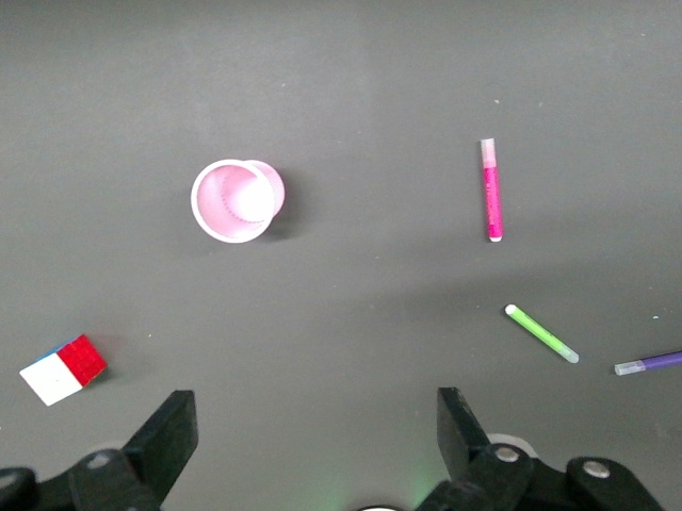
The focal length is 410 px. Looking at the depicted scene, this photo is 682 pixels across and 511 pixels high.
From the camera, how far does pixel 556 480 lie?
10.1 centimetres

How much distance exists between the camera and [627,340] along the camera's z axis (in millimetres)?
591

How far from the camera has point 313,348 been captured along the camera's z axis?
23.56 inches

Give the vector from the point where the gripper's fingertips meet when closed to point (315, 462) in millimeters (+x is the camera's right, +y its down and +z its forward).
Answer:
(-35, 258, 485)

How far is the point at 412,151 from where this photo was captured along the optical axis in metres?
0.527

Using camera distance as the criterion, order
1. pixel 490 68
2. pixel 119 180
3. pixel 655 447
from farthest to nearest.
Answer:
pixel 655 447
pixel 119 180
pixel 490 68

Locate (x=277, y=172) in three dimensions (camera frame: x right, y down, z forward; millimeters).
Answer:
(-87, -113, 536)

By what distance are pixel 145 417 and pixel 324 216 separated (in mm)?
419

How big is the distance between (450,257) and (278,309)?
24.9cm

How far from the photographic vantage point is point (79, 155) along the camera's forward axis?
531 millimetres

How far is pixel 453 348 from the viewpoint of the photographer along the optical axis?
59.6 cm

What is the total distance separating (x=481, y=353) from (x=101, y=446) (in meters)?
0.604

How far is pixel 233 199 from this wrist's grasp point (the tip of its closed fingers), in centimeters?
41.8

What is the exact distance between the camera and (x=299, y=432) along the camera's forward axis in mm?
636

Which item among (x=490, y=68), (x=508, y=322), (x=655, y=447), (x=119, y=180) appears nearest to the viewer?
(x=490, y=68)

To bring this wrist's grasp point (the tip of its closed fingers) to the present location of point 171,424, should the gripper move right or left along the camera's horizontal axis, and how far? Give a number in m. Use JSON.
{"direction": "left", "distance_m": 0.045}

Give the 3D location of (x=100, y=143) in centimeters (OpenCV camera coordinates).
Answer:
(-31.3, -15.1, 52.7)

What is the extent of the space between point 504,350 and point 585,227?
203 millimetres

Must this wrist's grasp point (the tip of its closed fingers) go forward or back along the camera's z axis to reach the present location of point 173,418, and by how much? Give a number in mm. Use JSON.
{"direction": "back", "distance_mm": 33}

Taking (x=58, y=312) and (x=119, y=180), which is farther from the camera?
(x=58, y=312)

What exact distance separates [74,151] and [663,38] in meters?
0.742

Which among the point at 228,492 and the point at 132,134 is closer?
the point at 132,134

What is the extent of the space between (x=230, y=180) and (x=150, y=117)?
0.425ft

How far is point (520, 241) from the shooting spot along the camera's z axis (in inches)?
21.86

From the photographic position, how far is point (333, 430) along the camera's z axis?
63.4 centimetres

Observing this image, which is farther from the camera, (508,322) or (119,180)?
(508,322)

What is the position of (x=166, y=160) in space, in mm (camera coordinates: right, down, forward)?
(-230, -129, 532)
